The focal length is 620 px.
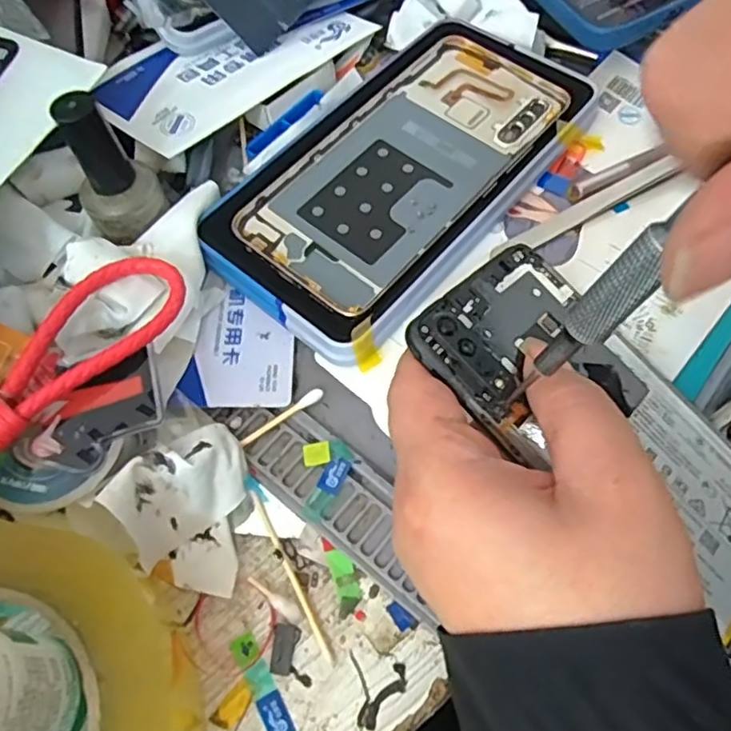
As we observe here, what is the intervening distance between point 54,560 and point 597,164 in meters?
0.280

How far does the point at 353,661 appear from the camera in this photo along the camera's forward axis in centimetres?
21.6

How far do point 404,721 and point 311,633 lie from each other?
4.2 centimetres

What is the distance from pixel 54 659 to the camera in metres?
0.171

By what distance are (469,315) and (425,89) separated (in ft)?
0.498

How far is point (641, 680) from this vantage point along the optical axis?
5.52 inches

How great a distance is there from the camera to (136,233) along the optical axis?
264 millimetres

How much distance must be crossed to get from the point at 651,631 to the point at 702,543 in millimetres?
70

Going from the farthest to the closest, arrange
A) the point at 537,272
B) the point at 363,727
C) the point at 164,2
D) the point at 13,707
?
the point at 164,2 > the point at 537,272 > the point at 363,727 > the point at 13,707

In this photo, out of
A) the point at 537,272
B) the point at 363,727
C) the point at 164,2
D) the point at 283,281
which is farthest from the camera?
the point at 164,2

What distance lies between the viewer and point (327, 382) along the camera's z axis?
0.831ft

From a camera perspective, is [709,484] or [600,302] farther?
[709,484]

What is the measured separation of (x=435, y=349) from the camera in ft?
0.674

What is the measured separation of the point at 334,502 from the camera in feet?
0.766

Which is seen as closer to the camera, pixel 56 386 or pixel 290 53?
pixel 56 386

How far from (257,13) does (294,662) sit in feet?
0.952

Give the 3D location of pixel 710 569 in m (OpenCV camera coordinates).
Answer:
(0.109, 0.064, 0.196)

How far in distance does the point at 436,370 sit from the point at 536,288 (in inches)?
2.21

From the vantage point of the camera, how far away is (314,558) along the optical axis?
230mm

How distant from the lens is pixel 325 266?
10.44 inches

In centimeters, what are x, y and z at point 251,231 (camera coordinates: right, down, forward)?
(-5.0, -5.9, 27.3)

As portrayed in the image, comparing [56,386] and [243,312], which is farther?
[243,312]

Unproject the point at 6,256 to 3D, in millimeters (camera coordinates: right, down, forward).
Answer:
(-152, -46, 263)
